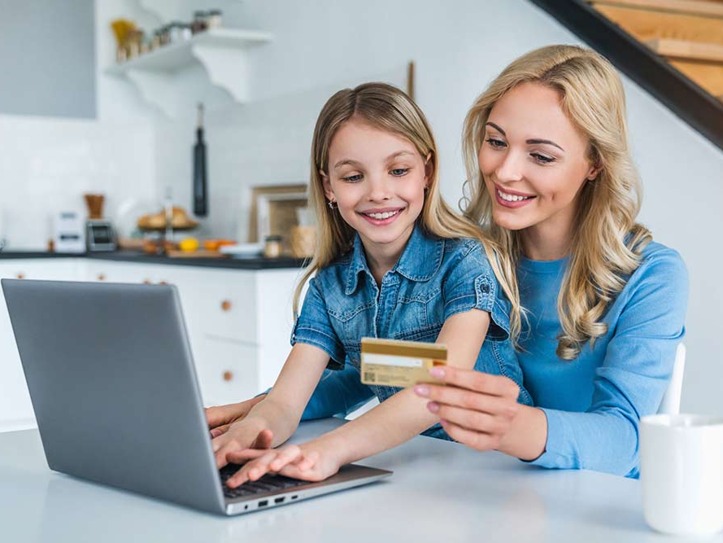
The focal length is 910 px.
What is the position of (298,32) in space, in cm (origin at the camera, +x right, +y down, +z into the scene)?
(-25, -94, 358)

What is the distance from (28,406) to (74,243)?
80 cm

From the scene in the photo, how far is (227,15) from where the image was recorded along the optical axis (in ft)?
13.4

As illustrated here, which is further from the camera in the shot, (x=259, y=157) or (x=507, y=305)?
(x=259, y=157)

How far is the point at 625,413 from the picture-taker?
1.19 metres

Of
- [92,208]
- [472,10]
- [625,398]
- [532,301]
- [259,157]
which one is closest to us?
[625,398]

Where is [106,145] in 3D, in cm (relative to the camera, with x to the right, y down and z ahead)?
(-135, -67, 484)

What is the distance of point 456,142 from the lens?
9.29 feet

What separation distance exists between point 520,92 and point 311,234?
6.00 feet

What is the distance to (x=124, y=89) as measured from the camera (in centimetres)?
482

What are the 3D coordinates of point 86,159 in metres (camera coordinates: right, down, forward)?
(-1.45, -0.59, 4.81)

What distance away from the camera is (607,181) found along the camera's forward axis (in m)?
1.38

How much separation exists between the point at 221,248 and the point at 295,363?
225cm

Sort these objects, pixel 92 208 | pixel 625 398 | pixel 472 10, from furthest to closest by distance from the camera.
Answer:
pixel 92 208
pixel 472 10
pixel 625 398

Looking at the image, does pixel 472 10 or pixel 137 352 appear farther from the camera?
pixel 472 10

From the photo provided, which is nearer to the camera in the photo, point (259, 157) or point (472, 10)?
point (472, 10)

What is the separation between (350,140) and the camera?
1.35 metres

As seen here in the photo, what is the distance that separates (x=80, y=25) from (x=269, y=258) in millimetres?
2438

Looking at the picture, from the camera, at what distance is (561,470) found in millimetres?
1011

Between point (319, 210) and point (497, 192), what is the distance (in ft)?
0.93

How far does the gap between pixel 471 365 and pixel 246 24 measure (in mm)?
3030

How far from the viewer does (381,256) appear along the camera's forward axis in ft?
4.56

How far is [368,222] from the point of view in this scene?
134 centimetres
